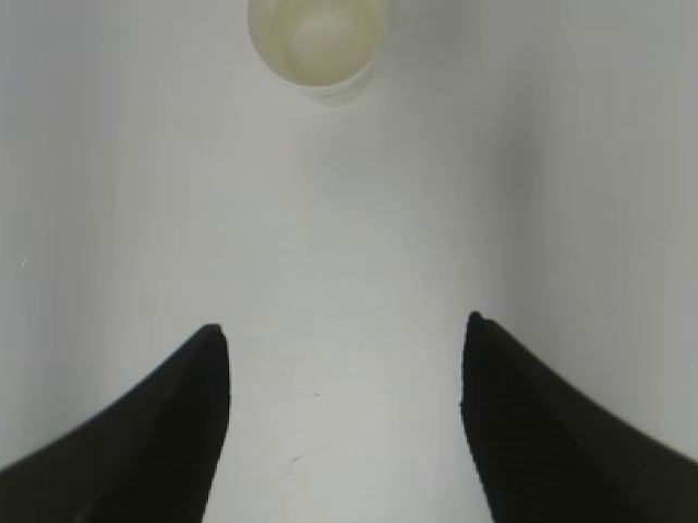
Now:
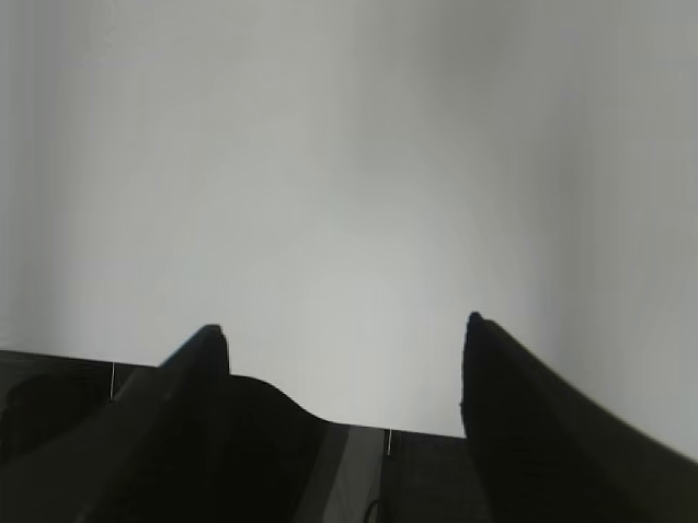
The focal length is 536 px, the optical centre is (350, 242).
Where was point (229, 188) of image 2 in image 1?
[251, 407]
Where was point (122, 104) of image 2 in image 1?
[144, 330]
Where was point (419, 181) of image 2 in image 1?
[434, 397]
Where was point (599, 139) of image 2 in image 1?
[601, 358]
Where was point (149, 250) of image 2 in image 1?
hidden
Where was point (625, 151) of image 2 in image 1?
[625, 369]
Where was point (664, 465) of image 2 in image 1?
on the gripper
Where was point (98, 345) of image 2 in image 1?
out of view
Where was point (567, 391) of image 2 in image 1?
on the gripper
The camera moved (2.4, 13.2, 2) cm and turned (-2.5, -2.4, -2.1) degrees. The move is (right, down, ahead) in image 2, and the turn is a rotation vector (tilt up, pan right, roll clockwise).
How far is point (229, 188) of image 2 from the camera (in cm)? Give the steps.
Same point in image 1: (251, 407)
Lens distortion: small
Corrected for the turn = (251, 407) rotated by (2.5, 2.4, 2.1) degrees = (270, 377)
Disparity in y = 377 - 188 = 189 px
Pixels from centre = 377 - 242 = 135 px
Depth = (focal length * move down - pixels from centre * move ahead) / disparity = (536 * 13.2 - 135 * 2) / 189 = (7075.2 - 270) / 189 = 6805.2 / 189 = 36.0 cm
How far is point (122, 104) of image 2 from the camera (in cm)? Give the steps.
Same point in image 1: (144, 330)
Lens distortion: small
Corrected for the turn = (144, 330) rotated by (2.5, 2.4, 2.1) degrees = (168, 298)
Disparity in y = 298 - 104 = 194 px
Pixels from centre = 298 - 242 = 56 px
Depth = (focal length * move down - pixels from centre * move ahead) / disparity = (536 * 13.2 - 56 * 2) / 194 = (7075.2 - 112) / 194 = 6963.2 / 194 = 35.9 cm
